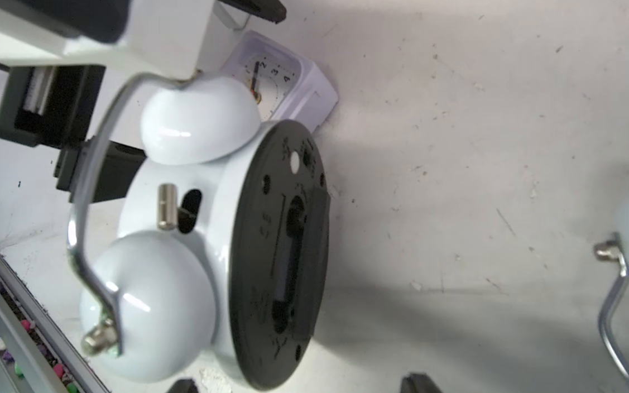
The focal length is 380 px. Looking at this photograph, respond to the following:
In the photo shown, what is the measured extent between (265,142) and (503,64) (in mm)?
124

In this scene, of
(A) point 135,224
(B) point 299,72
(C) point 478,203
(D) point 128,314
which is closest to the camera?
(D) point 128,314

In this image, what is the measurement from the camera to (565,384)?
0.428 feet

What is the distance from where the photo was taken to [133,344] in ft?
0.300

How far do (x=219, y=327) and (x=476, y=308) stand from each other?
98 millimetres

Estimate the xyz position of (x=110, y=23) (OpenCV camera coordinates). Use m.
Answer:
(-0.045, -0.035, 0.079)

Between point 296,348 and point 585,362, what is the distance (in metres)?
0.096

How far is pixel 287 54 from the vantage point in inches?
7.72

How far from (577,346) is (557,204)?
1.86 inches

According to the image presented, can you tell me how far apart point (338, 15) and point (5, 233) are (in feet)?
1.056

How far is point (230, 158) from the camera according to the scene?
0.111 m

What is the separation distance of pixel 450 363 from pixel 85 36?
0.151 meters

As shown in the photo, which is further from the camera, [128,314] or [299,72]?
[299,72]

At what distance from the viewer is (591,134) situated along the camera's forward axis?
150 millimetres

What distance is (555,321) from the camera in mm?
137

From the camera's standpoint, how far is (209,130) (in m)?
0.106

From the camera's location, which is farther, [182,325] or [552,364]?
[552,364]

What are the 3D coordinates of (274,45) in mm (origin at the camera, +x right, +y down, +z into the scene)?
(-22, -77, 201)

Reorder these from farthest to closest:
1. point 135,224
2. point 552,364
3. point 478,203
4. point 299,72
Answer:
point 299,72, point 478,203, point 552,364, point 135,224

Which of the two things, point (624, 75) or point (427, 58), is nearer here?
point (624, 75)

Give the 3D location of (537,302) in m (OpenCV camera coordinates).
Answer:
(0.080, 0.035, 0.141)

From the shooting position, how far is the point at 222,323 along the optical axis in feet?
0.341

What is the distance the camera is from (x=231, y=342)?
0.105 meters
